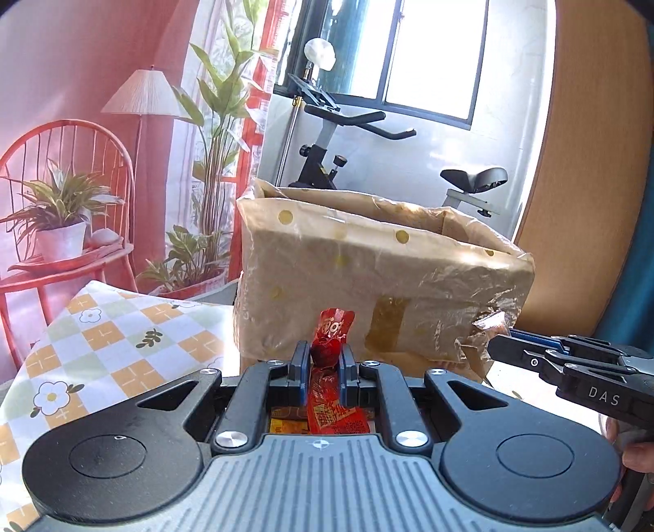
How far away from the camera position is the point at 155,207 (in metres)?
0.74

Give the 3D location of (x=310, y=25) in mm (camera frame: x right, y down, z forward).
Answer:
(-71, -1391, 1269)

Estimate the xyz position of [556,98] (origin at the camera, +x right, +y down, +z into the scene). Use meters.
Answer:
(0.553, -0.423, 0.465)

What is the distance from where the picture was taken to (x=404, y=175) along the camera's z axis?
1.36m

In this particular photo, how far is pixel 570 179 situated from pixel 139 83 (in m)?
1.03

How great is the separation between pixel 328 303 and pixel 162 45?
29.21 inches

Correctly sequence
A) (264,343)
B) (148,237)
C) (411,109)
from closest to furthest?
(264,343) → (148,237) → (411,109)

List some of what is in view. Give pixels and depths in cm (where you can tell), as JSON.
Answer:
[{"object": "red chair", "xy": [68, 275], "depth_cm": 56.1}, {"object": "orange packet", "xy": [286, 424]}, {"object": "red snack packet", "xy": [332, 327], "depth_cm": 13.2}, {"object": "checked flower tablecloth", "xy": [115, 340], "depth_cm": 35.2}, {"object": "cardboard box", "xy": [380, 282], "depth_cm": 24.0}]

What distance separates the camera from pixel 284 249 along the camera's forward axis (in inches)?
8.67

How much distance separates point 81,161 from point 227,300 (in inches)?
30.29

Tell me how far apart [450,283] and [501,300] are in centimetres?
7.3

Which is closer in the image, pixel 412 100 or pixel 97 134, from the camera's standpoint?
pixel 97 134

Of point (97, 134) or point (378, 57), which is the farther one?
point (378, 57)

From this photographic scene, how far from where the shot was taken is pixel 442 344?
27.8 cm

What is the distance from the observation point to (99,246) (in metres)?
0.62

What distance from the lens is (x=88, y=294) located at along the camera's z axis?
0.43 meters

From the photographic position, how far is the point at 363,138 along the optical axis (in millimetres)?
1432

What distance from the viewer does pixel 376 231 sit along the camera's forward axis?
22.3cm
